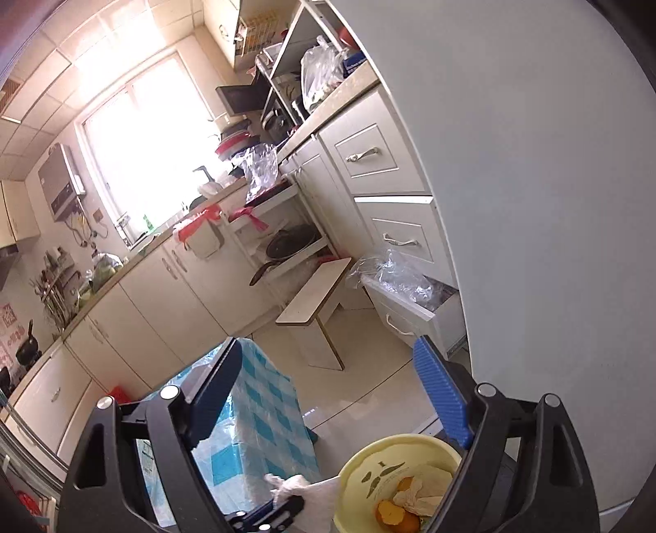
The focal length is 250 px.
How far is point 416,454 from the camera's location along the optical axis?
0.36 m

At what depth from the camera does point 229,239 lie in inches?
48.85

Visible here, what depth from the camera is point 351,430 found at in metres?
0.65

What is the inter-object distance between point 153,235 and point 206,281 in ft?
2.50

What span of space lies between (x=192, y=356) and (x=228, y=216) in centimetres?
89.5

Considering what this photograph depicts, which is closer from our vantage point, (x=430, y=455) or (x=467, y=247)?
(x=467, y=247)

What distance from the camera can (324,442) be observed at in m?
0.65

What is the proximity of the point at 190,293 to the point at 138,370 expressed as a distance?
0.70 m

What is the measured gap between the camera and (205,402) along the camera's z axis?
0.226 feet

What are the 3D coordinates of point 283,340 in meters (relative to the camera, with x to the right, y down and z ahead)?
(-0.225, 0.333, 1.242)

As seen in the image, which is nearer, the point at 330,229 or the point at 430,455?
the point at 430,455

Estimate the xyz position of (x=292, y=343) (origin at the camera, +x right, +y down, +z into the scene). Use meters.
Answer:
(-0.170, 0.332, 1.182)

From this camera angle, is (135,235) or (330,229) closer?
(330,229)

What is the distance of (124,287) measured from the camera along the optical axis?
108.9 centimetres

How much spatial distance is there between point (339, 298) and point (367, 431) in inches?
21.88

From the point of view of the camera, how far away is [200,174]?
150.6 cm

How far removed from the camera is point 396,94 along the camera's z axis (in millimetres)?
160

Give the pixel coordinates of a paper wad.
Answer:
(422, 492)
